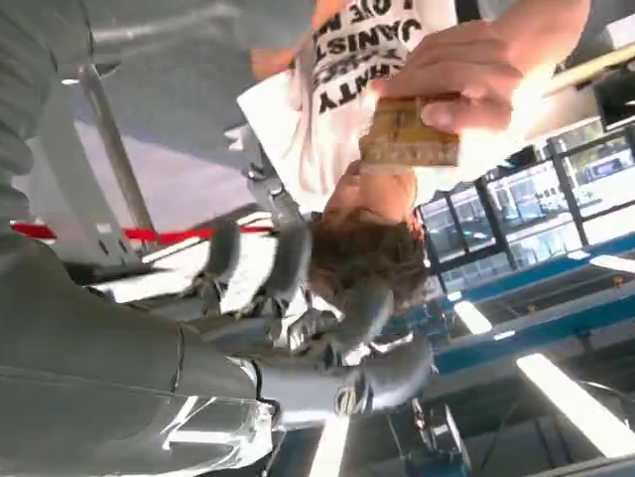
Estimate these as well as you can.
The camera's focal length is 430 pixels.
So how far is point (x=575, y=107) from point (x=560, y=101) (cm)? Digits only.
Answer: 10
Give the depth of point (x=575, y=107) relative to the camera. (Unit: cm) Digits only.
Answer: 248
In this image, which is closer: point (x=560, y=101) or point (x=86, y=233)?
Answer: point (x=86, y=233)
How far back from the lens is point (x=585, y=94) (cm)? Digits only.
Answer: 246
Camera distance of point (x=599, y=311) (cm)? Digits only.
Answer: 354
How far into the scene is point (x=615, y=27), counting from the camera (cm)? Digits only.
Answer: 223
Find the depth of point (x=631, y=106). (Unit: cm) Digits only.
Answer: 244
